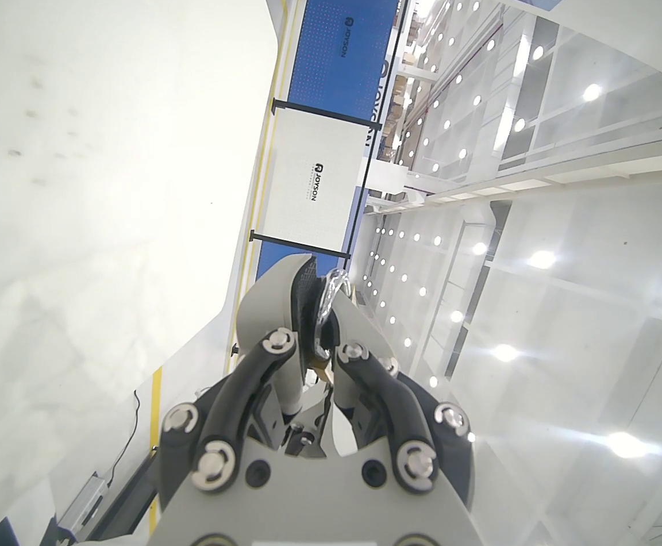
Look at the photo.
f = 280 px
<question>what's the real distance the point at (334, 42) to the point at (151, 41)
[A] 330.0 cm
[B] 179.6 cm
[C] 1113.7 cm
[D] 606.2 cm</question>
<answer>[A]</answer>
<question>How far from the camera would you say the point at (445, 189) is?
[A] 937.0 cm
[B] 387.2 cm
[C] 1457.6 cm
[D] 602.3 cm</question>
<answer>[A]</answer>
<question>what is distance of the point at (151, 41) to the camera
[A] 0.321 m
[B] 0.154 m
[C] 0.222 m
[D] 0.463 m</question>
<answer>[C]</answer>
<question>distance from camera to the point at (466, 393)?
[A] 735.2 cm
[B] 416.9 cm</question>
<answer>[A]</answer>
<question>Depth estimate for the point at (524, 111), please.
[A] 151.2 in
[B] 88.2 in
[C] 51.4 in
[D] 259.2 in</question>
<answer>[D]</answer>
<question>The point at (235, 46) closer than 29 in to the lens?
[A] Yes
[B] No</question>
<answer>[A]</answer>
